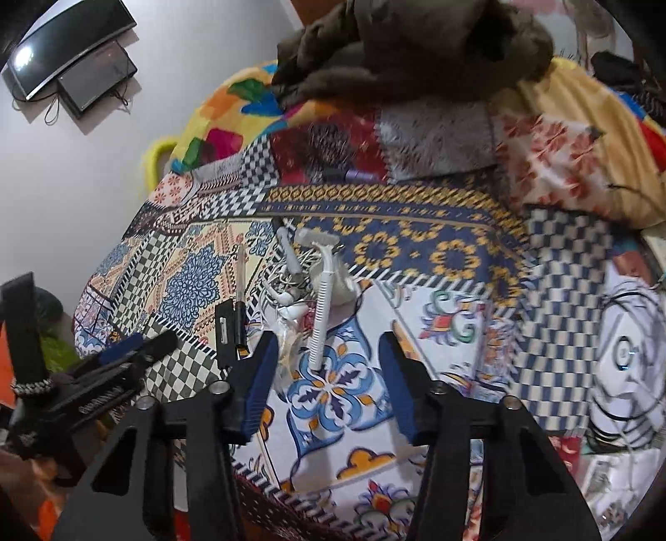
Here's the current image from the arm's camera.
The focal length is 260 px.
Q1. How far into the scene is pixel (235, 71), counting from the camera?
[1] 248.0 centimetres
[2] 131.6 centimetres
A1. [2] 131.6 centimetres

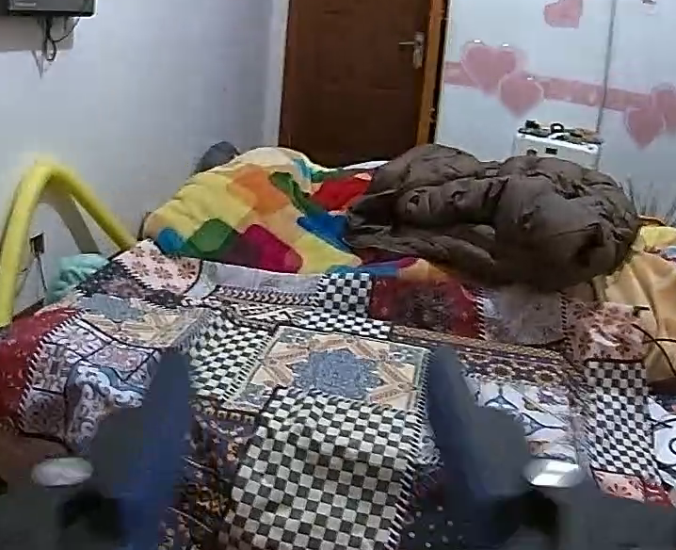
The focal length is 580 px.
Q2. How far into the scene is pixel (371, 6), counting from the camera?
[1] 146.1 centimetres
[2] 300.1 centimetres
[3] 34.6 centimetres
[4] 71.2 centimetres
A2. [2] 300.1 centimetres

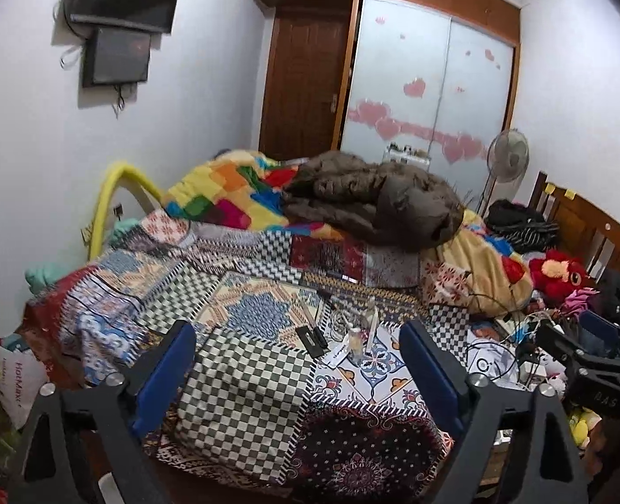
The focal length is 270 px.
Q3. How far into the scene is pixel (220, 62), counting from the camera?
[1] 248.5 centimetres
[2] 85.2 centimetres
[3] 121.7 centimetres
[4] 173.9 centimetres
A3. [4] 173.9 centimetres

